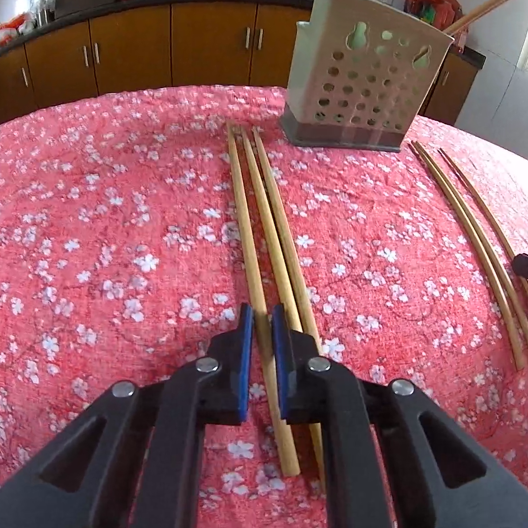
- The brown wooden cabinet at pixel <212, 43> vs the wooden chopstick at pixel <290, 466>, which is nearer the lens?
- The wooden chopstick
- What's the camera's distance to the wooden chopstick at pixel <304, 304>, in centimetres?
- 13.2 centimeters
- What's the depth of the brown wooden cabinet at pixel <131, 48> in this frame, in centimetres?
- 87.2 centimeters
